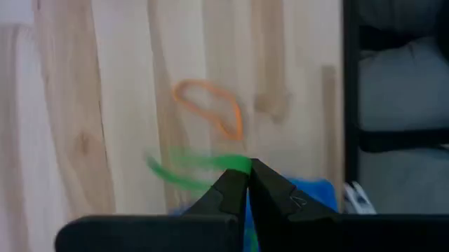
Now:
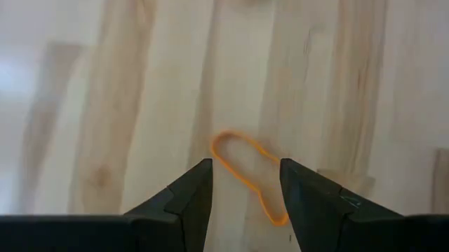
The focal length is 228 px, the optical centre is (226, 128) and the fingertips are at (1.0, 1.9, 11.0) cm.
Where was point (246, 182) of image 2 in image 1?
[206, 116]
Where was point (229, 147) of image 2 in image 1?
[187, 92]
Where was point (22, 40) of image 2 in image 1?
out of view
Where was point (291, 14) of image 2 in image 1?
out of view
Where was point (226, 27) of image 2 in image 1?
out of view
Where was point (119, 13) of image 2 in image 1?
out of view
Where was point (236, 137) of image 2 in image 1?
[190, 84]
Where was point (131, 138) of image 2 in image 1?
[101, 103]
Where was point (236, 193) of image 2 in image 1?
[200, 125]
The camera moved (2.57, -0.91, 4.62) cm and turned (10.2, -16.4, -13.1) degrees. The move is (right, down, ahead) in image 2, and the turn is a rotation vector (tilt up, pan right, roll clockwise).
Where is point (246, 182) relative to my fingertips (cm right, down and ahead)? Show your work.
In image 1: (206, 116)
Lens distortion: small
With the camera's turn undone = (206, 116) rotated by (-10.2, 16.4, 13.1) degrees = (270, 160)
Disparity in x = 270 - 246 = 24 px
Pixels from centre = 270 - 226 = 44 px
Depth = (focal length × move right - pixels from centre × move ahead) / disparity = (228 × 2.57 - 44 × 4.62) / 24 = (585.96 - 203.28) / 24 = 382.68 / 24 = 15.9 cm
Right of the camera = (x - centre x) × depth / focal length = (246 - 226) × 15.9 / 228 = 1.4 cm
Down from the camera = (y - centre y) × depth / focal length = (182 - 128) × 15.9 / 228 = 3.8 cm
From the fingertips = (right, down, depth) - fingertips = (1.4, 3.8, 15.9) - (1.0, 1.9, 11.0) = (0.4, 1.9, 4.9) cm
Would closing now pinch that exact spot? no
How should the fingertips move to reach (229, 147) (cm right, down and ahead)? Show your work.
In image 1: (187, 92)
Lens distortion: small
With the camera's turn undone = (187, 92) rotated by (-10.2, 16.4, 13.1) degrees = (257, 133)
Disparity in x = 257 - 229 = 28 px
Pixels from centre = 257 - 226 = 31 px
Depth = (focal length × move right - pixels from centre × move ahead) / disparity = (228 × 2.57 - 31 × 4.62) / 28 = (585.96 - 143.22) / 28 = 442.74 / 28 = 15.8 cm
Right of the camera = (x - centre x) × depth / focal length = (229 - 226) × 15.8 / 228 = 0.2 cm
Down from the camera = (y - centre y) × depth / focal length = (147 - 128) × 15.8 / 228 = 1.3 cm
From the fingertips = (right, down, depth) - fingertips = (0.2, 1.3, 15.8) - (1.0, 1.9, 11.0) = (-0.8, -0.6, 4.8) cm
Would closing now pinch that exact spot? no
